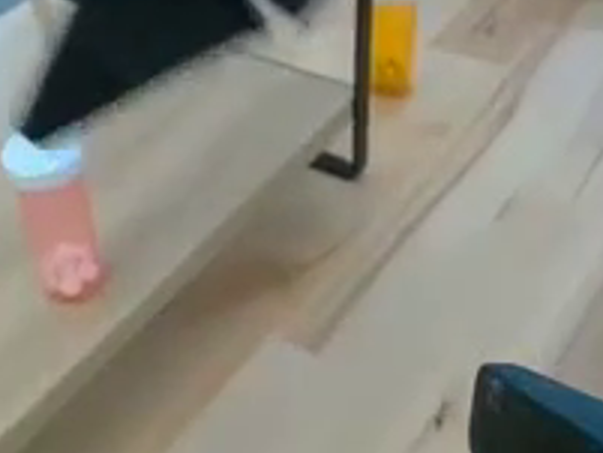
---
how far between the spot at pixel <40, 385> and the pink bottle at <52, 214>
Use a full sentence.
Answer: Going straight from the spot at pixel <40, 385> to the pink bottle at <52, 214> covers 5.8 cm.
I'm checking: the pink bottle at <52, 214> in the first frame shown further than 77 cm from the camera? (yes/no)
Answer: no
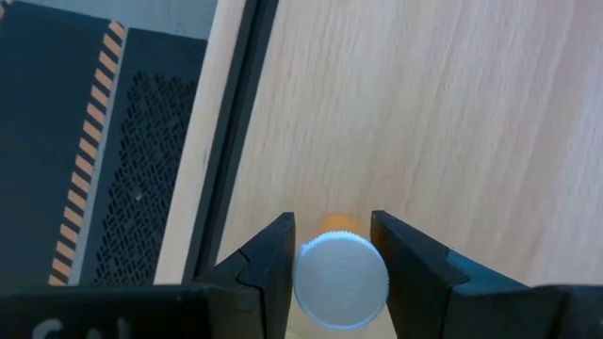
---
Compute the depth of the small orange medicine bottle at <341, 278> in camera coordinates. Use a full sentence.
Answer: Relative to the camera, the small orange medicine bottle at <341, 278> sits at a depth of 7.7 cm.
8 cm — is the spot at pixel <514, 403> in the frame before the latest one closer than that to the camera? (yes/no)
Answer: no
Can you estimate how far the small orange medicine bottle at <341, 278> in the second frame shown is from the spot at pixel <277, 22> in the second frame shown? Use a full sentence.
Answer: From the spot at pixel <277, 22> in the second frame shown to the small orange medicine bottle at <341, 278> in the second frame shown it is 12.0 cm.
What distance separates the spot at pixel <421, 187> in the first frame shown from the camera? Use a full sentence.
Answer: The photo places the spot at pixel <421, 187> in the first frame shown at a depth of 45.7 cm.
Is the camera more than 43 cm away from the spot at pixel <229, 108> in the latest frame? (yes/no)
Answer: no
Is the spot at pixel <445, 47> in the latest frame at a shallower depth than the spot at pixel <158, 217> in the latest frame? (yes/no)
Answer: yes
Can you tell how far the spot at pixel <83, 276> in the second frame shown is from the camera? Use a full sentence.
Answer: The z-distance from the camera to the spot at pixel <83, 276> in the second frame shown is 50.4 cm.
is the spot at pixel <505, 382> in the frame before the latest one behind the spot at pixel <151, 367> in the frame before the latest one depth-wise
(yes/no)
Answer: no
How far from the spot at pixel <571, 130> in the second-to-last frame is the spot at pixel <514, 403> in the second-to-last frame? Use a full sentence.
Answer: The segment joining the spot at pixel <514, 403> in the second-to-last frame and the spot at pixel <571, 130> in the second-to-last frame has a length of 40.1 cm.
